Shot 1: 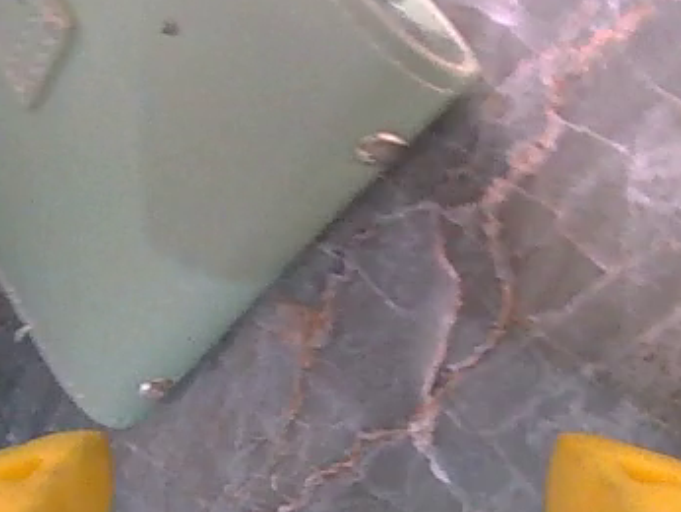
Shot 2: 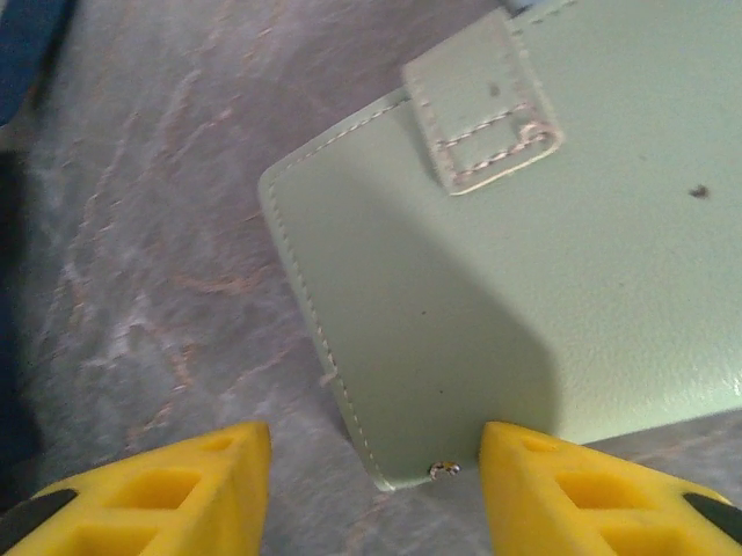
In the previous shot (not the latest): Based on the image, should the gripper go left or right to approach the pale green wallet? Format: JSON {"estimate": "left"}
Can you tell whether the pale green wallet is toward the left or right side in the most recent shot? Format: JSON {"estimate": "right"}
